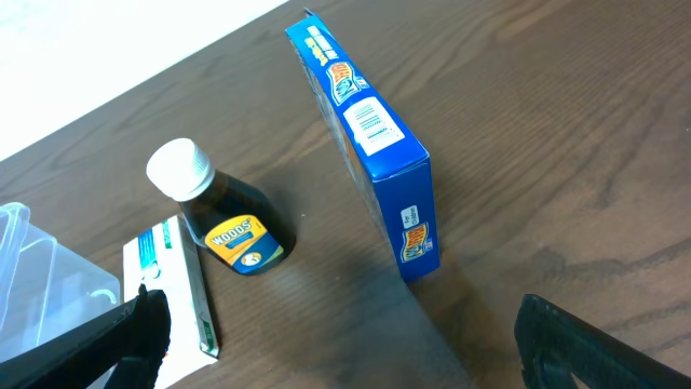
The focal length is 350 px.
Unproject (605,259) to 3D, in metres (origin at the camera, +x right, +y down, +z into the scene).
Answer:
(0.145, 0.037, 0.192)

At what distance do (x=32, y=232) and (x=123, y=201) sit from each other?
0.471 feet

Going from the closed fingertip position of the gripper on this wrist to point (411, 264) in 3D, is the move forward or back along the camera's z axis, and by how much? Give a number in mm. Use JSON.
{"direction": "forward", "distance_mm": 105}

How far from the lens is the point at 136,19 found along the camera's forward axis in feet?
1.622

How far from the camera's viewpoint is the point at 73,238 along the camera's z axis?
1.170 feet

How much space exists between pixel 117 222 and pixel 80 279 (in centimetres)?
10.8

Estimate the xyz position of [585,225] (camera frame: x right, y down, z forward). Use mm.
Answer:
(144, 19, 206)

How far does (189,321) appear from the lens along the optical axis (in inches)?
8.84

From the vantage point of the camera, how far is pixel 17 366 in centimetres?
6.0

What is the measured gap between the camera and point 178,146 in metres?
0.192

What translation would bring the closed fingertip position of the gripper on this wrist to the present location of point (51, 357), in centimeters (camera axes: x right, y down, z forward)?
(-5.2, -0.5, -3.2)

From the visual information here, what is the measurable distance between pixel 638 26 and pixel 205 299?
1.335 ft

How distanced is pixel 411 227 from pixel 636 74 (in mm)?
231

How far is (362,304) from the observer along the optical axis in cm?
22.0

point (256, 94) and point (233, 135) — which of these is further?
point (256, 94)

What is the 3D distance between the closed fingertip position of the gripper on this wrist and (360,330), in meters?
0.126

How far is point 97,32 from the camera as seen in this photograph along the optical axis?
0.486 m

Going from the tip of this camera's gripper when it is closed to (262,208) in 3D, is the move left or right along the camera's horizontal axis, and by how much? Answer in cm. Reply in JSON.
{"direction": "left", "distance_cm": 5.1}

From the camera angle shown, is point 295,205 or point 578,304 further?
point 295,205

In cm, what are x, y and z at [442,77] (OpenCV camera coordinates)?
(9.3, -10.8, 32.5)

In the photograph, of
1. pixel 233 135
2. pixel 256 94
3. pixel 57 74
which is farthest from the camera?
pixel 57 74

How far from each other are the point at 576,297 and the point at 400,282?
0.312 ft

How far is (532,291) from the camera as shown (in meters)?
0.194

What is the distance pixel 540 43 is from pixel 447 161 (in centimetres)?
15.4

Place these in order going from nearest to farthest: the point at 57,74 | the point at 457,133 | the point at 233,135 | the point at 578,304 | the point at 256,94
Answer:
the point at 578,304 → the point at 457,133 → the point at 233,135 → the point at 256,94 → the point at 57,74

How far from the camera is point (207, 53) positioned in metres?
0.526

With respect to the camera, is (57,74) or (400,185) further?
(57,74)
